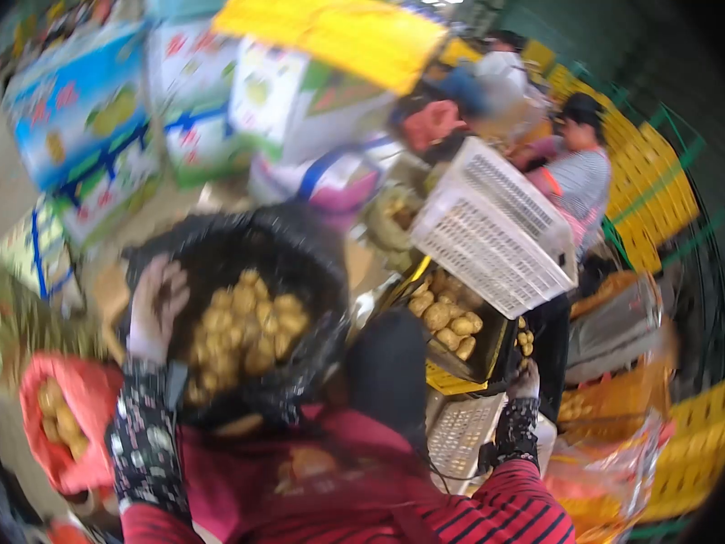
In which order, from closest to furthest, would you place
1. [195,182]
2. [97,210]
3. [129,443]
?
1. [129,443]
2. [97,210]
3. [195,182]

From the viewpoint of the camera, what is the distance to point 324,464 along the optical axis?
1.165ft

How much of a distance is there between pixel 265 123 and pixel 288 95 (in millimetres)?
124

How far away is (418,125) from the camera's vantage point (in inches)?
55.27

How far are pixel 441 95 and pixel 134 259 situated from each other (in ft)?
7.471

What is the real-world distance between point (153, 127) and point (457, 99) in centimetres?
204.1

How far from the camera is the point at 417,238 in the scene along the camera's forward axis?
845 mm

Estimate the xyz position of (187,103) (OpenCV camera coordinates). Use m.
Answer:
(-0.532, -0.532, 0.622)

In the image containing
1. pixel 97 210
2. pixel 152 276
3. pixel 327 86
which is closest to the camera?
pixel 152 276

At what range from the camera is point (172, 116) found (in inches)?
24.59

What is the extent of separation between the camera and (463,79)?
1721mm

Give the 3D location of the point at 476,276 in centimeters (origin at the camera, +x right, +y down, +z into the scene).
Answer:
(35.3, 1.2, 81.1)

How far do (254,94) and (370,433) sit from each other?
0.795 metres

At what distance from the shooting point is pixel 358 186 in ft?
2.429

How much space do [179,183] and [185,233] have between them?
0.550 metres

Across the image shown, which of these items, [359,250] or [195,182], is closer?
[359,250]

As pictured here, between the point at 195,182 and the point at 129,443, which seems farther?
the point at 195,182

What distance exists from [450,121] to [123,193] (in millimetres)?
1564

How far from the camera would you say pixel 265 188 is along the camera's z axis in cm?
86.5

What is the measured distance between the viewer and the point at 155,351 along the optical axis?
0.950 feet

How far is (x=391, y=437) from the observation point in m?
0.433

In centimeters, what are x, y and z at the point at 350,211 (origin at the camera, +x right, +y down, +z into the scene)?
(-3.6, -18.5, 84.2)

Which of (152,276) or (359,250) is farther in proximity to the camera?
(359,250)
